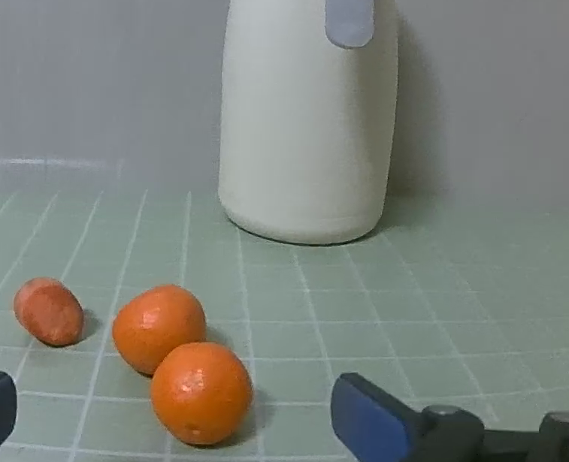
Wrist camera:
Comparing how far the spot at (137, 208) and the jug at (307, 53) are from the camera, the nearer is the jug at (307, 53).
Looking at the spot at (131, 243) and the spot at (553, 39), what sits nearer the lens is the spot at (131, 243).
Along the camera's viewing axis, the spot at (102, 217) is 409 millimetres out.
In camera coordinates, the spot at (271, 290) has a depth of 333 millimetres.
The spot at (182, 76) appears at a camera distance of 469 millimetres.
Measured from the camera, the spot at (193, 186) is 487 millimetres away.
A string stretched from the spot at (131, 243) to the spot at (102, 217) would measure 50 millimetres.
